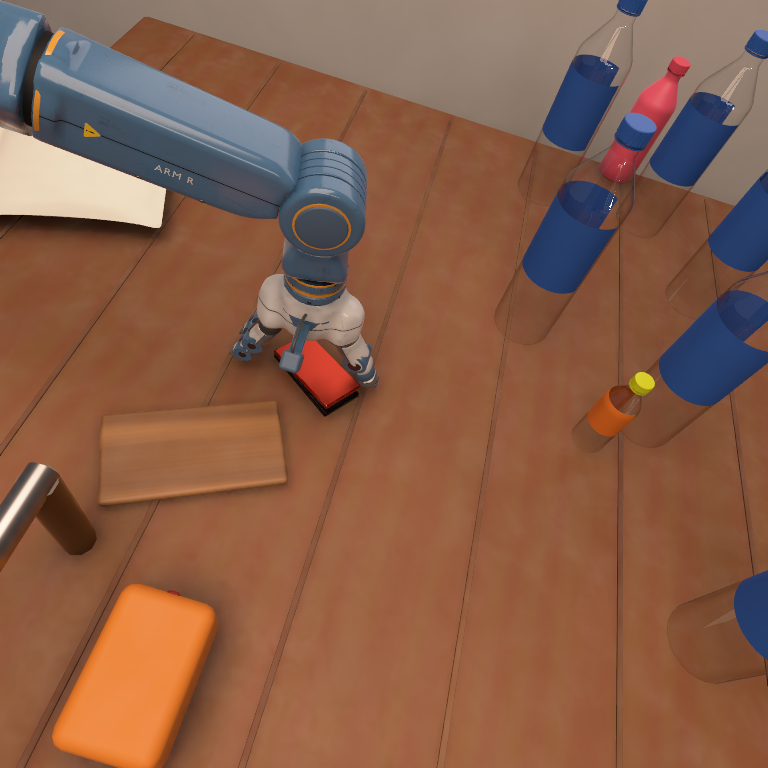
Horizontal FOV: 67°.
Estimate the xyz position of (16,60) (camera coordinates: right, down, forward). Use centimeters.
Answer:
(-22.9, -20.1, 36.4)

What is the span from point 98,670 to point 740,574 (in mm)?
641

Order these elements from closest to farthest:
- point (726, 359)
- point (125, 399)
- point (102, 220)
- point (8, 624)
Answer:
point (8, 624)
point (726, 359)
point (125, 399)
point (102, 220)

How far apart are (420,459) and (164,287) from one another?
37.4cm

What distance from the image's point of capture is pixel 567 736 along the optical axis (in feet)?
1.716

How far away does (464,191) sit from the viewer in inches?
36.46

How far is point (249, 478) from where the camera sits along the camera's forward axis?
1.932ft

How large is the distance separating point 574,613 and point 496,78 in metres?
1.100

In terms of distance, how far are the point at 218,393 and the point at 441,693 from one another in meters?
0.376

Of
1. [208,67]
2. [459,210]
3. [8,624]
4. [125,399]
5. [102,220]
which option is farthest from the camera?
[208,67]

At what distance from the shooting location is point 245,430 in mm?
617

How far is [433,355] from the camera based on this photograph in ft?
2.404

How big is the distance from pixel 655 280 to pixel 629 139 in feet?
1.318

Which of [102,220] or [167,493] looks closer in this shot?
[167,493]

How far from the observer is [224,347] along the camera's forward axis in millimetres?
681

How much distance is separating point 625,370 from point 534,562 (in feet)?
1.030

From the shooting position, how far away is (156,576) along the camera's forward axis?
0.532 metres

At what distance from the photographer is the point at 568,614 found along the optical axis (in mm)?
584

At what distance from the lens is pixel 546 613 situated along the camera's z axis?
1.904 feet

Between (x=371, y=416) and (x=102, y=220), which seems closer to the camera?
(x=371, y=416)

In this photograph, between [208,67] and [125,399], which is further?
[208,67]

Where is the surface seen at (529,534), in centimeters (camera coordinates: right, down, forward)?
(15.5, 16.1, 62.4)

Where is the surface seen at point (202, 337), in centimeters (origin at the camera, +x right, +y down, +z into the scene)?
(-21.2, -5.4, 68.3)
